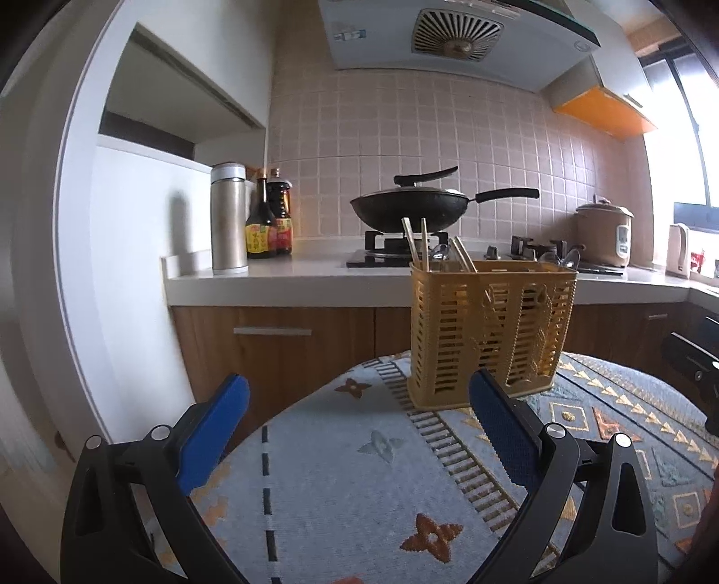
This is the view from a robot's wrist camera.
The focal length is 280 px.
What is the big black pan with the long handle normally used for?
It is a wok, normally used for stir-frying and cooking food.

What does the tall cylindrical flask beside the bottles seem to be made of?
It seems to be made of brushed metal, probably stainless steel.

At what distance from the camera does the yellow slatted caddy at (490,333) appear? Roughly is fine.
about 24 centimetres

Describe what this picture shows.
A gripper with two blue-padded fingers faces a patterned table holding a yellowish plastic utensil basket, with a kitchen counter, a wok on a stove and a range hood behind it.

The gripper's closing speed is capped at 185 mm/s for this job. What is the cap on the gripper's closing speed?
The closing speed is capped at 185 mm/s.

